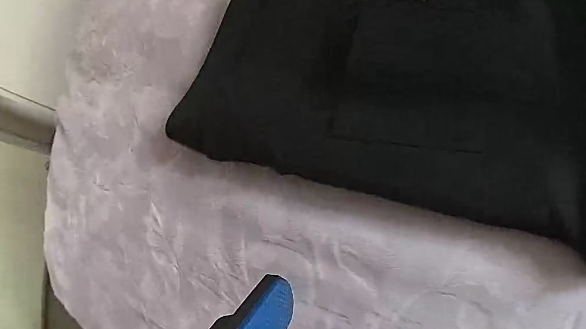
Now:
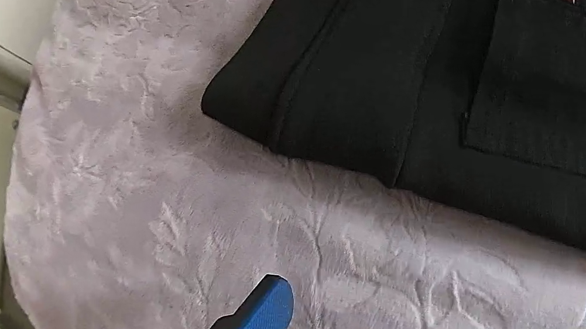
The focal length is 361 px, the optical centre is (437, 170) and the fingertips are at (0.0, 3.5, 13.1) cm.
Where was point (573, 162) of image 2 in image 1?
[426, 139]
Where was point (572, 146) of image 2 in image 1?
[424, 125]
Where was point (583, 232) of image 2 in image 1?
[442, 198]
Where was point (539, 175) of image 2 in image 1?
[391, 152]
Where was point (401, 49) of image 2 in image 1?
[286, 72]
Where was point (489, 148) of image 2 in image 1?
[351, 135]
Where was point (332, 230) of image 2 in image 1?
[252, 210]
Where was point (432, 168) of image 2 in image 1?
[308, 155]
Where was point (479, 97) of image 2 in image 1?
[343, 97]
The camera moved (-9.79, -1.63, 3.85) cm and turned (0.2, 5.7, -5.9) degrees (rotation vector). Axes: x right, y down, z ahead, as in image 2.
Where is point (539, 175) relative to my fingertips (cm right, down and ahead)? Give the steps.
Same point in image 1: (391, 152)
Lens distortion: small
With the camera's turn undone = (391, 152) rotated by (-0.2, -5.7, 5.9) degrees = (356, 146)
Parallax in x = 356 − 539 = -183 px
Pixels from centre = 356 − 437 = -81 px
Depth = (focal length × move right − pixels from centre × move ahead) ÷ parallax = (361 × (-9.79) − (-81) × 3.85) ÷ (-183) = (-3534.19 − (-311.85)) ÷ (-183) = -3222.34 ÷ (-183) = 17.6 cm
Right of the camera = (x − centre x) × depth ÷ focal length = (539 − 437) × 17.6 ÷ 361 = 5.0 cm
Down from the camera = (y − centre y) × depth ÷ focal length = (175 − 170) × 17.6 ÷ 361 = 0.2 cm
Offset = (right, down, depth) − fingertips = (5.0, 0.2, 17.6) − (0.0, 3.5, 13.1) = (5.0, -3.3, 4.5) cm
Is that point where the fingertips would close? no
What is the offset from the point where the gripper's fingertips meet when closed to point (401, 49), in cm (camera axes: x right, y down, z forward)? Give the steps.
Same point in image 1: (286, 72)
Lens distortion: too large to triangulate
Depth by eye ≈ 17.0 cm
Right of the camera ≈ -1.8 cm
Down from the camera ≈ -6.0 cm
Offset = (right, down, depth) − fingertips = (-1.8, -6.0, 17.0) − (0.0, 3.5, 13.1) = (-1.8, -9.5, 3.9) cm
Is that point where the fingertips would close? no
